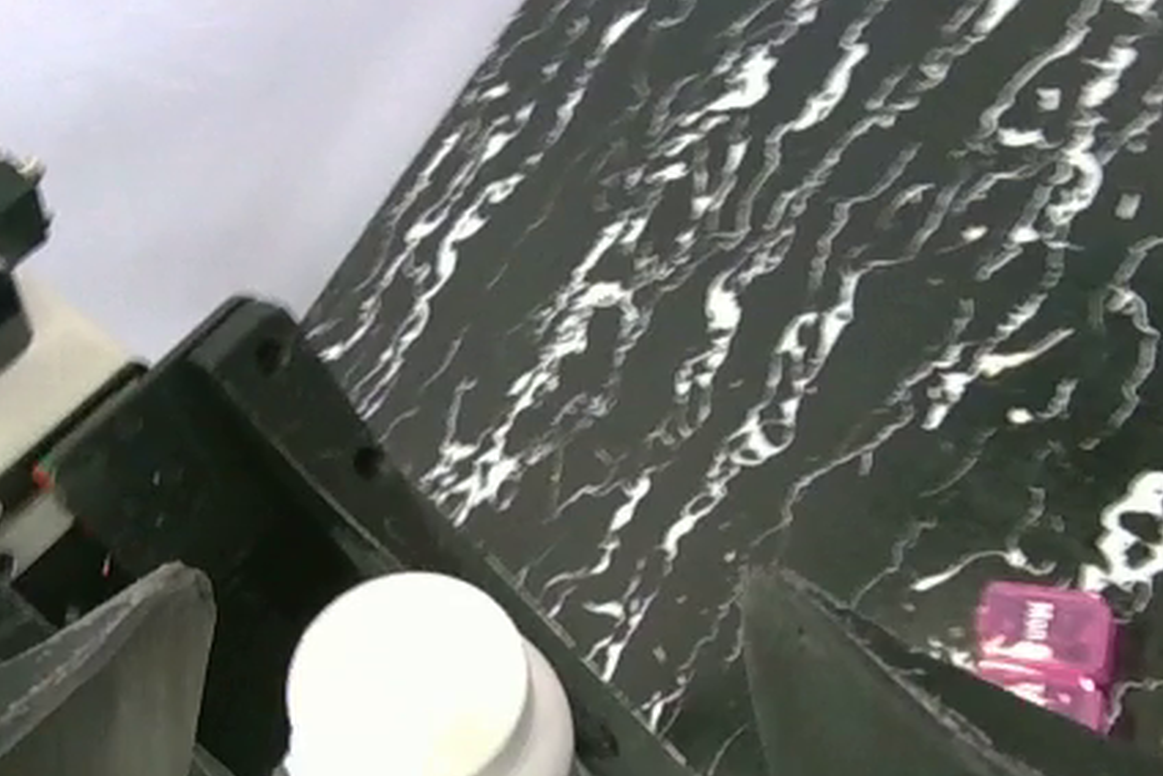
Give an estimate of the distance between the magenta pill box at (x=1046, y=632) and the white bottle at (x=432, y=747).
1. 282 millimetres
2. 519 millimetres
1
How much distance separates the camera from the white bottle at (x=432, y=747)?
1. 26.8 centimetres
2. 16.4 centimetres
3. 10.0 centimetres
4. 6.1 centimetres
2
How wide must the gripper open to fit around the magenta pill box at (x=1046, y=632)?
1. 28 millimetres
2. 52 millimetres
1
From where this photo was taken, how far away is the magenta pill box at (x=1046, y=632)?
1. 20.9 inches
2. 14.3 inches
2
